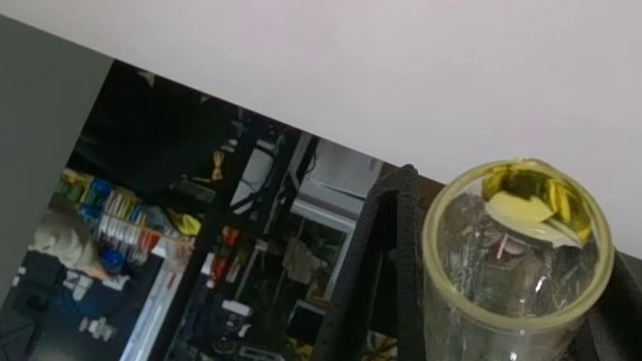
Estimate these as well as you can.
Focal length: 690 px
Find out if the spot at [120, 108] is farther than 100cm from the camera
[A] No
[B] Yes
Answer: B
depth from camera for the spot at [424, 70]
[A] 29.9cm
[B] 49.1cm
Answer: A
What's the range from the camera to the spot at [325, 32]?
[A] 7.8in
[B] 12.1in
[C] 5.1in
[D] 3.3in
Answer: B
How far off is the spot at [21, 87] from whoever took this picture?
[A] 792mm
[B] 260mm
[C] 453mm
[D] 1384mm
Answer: A
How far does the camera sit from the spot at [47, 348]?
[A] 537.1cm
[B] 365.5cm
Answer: B
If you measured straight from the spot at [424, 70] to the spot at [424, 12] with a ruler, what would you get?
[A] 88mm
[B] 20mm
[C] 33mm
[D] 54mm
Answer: D
